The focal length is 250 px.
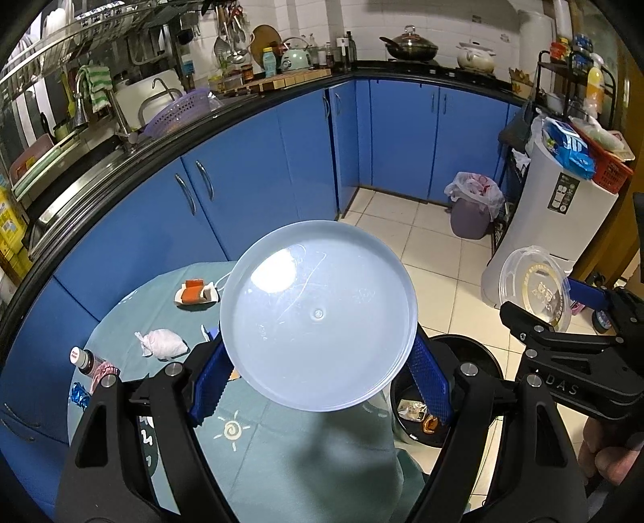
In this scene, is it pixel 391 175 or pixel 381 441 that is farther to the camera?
pixel 391 175

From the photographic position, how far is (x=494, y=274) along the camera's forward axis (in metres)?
0.878

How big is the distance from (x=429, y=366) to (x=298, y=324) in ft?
0.176

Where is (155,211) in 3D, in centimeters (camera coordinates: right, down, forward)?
(-35.0, -10.2, 43.7)

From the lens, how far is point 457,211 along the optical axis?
1.173 m

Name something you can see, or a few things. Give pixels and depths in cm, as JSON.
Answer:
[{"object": "blue paper cup", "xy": [318, 322], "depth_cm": 9.6}]

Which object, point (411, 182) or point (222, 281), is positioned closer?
point (222, 281)

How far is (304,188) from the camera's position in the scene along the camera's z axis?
979 mm

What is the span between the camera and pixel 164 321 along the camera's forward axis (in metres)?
0.335

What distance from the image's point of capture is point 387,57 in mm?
1264

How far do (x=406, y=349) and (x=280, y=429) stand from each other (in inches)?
8.66

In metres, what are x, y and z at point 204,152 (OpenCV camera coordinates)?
(-0.276, -0.253, 0.506)

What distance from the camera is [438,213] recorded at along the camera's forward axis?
4.536 ft

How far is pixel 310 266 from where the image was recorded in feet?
0.341

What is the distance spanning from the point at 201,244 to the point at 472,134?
1316 mm

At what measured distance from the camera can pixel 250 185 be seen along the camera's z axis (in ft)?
2.275

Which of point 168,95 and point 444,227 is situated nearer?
point 168,95

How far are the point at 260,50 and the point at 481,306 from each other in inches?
70.25
